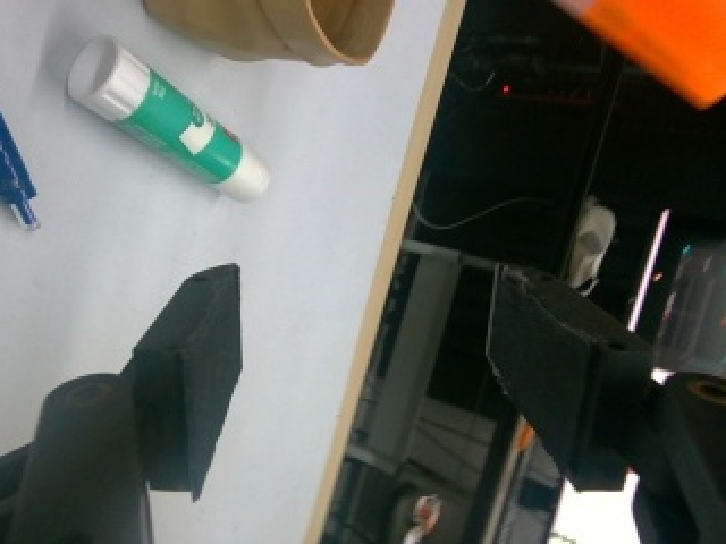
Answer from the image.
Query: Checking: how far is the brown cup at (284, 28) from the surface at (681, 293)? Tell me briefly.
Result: roughly 178 cm
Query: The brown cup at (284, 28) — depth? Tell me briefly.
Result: The camera is 16 cm from the brown cup at (284, 28).
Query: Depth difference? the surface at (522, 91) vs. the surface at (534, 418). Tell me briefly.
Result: The surface at (522, 91) is 189 cm farther back.
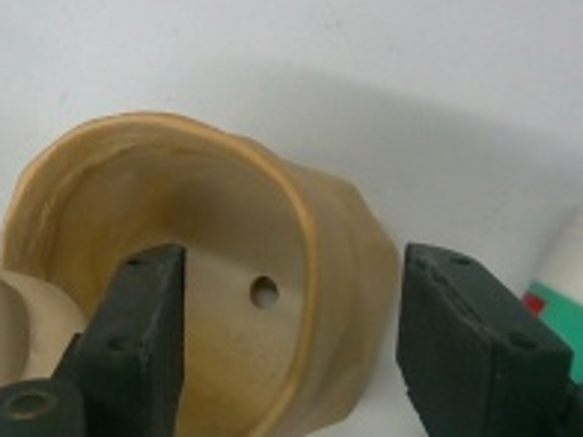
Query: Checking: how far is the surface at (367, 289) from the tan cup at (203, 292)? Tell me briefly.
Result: roughly 7 cm
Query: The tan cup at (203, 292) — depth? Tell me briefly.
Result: The camera is 20 cm from the tan cup at (203, 292).
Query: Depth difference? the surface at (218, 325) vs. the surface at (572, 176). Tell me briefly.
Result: The surface at (218, 325) is 3 cm farther back.
